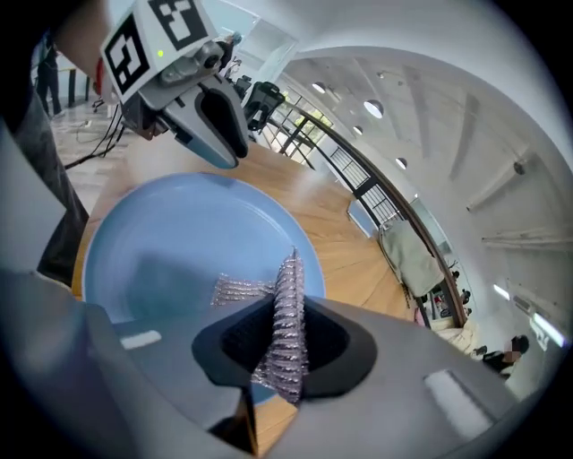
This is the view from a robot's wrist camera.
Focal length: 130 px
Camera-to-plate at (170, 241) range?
Looks like 114 mm.
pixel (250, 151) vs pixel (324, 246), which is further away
Pixel (250, 151), by depth.
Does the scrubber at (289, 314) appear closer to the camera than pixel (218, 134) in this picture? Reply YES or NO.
YES
